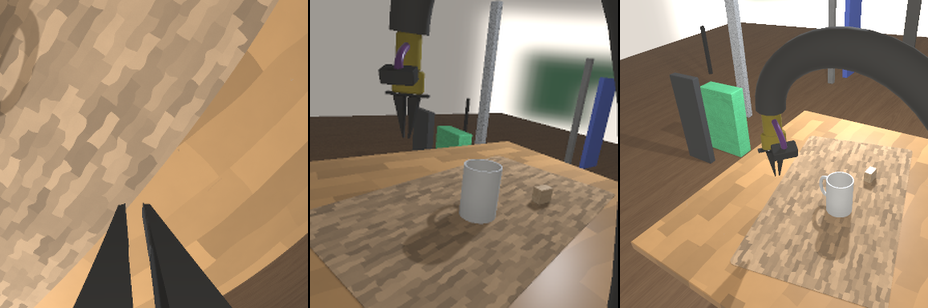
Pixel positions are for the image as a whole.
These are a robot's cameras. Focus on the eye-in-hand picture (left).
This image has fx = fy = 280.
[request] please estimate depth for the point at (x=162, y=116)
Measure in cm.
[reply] I'd say 25 cm.
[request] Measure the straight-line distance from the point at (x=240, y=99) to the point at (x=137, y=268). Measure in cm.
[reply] ~22 cm
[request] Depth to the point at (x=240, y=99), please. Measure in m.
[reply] It's roughly 0.25 m from the lens.
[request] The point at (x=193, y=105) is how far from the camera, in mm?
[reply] The depth is 249 mm.
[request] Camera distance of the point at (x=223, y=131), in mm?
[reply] It's about 264 mm away.
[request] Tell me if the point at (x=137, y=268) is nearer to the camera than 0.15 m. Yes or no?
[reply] no
